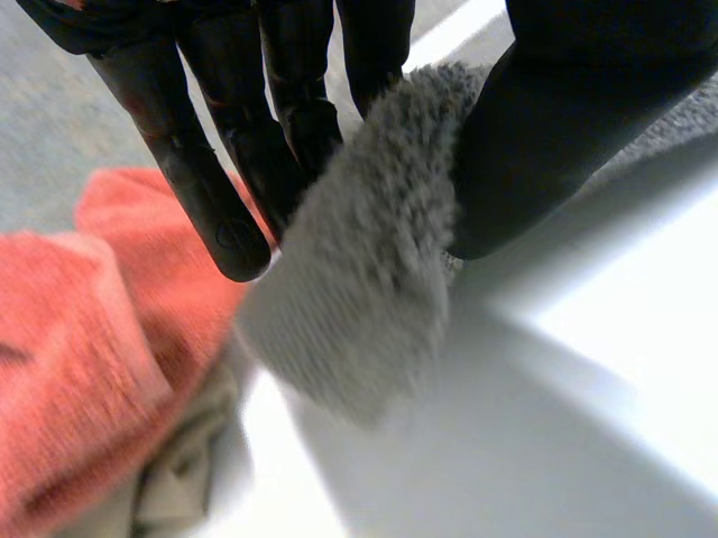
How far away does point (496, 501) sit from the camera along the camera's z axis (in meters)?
0.12

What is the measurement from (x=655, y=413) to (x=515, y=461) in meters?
0.04

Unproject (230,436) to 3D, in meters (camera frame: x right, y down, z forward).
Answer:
(-0.055, 0.070, 0.187)

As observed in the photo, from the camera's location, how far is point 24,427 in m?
0.11

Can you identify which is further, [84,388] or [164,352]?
[164,352]

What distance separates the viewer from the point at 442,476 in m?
0.13

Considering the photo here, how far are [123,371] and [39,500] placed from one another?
0.04 metres

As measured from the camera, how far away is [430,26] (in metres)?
0.66

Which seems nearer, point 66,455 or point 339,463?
point 66,455

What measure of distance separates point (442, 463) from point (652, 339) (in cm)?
6.8

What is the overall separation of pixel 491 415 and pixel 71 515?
13.1 centimetres

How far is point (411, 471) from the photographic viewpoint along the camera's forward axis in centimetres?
13.3

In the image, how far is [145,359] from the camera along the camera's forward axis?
0.12 meters

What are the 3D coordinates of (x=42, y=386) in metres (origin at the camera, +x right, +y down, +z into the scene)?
(-0.081, 0.029, 0.112)

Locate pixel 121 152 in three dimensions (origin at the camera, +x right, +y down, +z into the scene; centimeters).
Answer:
(-29.5, -14.9, 54.2)

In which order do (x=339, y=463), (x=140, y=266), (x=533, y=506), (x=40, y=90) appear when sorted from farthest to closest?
(x=40, y=90) → (x=140, y=266) → (x=339, y=463) → (x=533, y=506)

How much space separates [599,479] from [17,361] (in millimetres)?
169

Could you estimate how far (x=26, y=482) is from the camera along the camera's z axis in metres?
0.11

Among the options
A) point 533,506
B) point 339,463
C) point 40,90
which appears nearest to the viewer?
point 533,506

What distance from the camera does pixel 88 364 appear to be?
11.5 centimetres

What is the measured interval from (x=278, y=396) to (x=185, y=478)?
0.05 m

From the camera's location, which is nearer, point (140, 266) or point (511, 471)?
point (511, 471)

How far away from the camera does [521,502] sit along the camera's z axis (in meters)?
0.11
